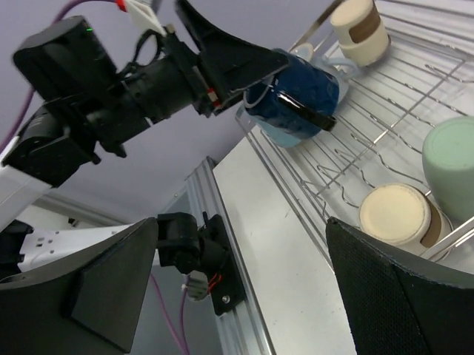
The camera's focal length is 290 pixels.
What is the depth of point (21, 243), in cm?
36.3
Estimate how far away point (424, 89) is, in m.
0.423
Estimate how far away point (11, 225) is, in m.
0.362
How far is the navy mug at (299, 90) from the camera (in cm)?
31.5
